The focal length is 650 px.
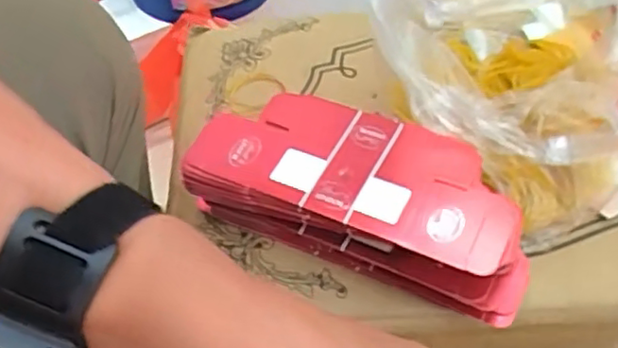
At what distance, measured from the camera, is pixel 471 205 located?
0.342 metres

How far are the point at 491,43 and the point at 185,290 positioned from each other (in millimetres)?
372

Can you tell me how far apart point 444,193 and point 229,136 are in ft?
0.432

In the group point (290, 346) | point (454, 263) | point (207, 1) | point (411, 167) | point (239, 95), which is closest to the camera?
point (290, 346)

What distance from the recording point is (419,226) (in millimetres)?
337

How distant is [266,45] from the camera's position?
51.7cm

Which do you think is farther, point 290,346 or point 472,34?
point 472,34

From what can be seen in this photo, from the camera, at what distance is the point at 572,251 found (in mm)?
388

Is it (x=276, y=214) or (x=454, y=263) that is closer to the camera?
(x=454, y=263)

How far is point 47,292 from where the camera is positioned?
219 millimetres

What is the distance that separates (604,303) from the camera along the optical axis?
1.218 ft

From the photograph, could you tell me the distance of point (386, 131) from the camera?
379 mm

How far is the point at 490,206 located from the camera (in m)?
0.343

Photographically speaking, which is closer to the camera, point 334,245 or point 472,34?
point 334,245

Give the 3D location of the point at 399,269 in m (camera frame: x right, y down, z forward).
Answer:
(0.048, 0.051, 0.350)

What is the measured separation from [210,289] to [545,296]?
227 mm

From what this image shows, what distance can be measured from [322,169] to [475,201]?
0.279 ft

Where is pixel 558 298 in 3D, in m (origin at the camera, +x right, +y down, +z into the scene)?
(0.143, 0.071, 0.372)

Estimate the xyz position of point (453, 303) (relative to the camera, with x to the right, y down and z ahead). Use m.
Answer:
(0.077, 0.069, 0.346)

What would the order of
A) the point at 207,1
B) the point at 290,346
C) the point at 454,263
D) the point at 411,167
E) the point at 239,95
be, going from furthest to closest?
the point at 207,1 > the point at 239,95 > the point at 411,167 > the point at 454,263 > the point at 290,346

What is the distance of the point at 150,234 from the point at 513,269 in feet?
0.651

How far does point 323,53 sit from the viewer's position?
1.641ft

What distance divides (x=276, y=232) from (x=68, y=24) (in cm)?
16.2
